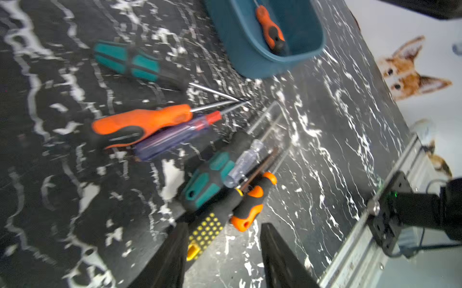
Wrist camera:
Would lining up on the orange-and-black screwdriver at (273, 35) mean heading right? Yes
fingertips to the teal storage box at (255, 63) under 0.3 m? Yes
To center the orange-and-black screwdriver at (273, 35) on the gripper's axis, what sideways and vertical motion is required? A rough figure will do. 8 cm to the right and 11 cm up
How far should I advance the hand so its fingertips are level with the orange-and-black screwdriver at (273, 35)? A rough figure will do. 26 cm
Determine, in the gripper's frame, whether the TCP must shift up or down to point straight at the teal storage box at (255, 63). Up
